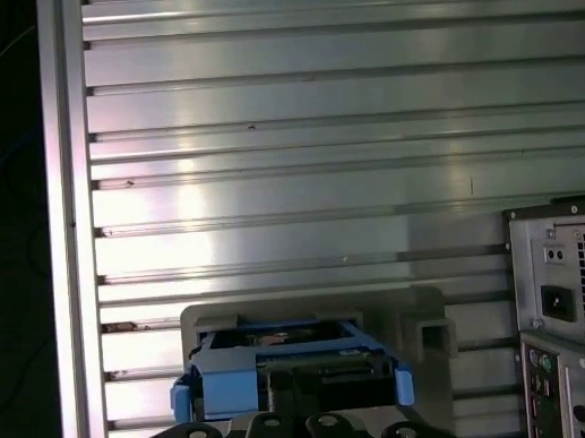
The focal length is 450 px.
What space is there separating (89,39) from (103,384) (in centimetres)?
29.1

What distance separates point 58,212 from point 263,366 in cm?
23.6

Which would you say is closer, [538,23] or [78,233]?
[78,233]

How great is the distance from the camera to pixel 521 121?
0.398 metres

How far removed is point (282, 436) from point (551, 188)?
0.375 metres

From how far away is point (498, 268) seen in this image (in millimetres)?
391

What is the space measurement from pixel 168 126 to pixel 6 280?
1030 millimetres

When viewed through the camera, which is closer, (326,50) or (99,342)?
(99,342)

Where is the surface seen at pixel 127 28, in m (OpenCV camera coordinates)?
(-0.141, -0.163, 0.373)

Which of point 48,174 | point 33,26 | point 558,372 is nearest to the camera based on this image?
point 558,372

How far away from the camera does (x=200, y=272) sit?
37.2 cm

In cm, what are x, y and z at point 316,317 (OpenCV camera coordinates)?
(1.9, 7.9, 36.1)

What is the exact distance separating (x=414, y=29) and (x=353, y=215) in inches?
6.68

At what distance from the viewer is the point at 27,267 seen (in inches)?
44.85

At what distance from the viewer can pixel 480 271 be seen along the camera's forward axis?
1.278ft

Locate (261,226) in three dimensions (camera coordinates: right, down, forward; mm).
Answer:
(-26, 7, 376)

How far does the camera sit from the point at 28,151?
3.776ft

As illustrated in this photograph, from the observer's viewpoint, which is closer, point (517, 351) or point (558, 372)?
point (558, 372)

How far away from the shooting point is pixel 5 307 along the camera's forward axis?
1.130 m

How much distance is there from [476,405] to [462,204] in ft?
0.558

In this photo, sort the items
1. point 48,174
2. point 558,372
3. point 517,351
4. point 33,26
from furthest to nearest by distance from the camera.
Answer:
point 33,26, point 517,351, point 48,174, point 558,372

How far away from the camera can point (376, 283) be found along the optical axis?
382mm

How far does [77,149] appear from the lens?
36.2cm
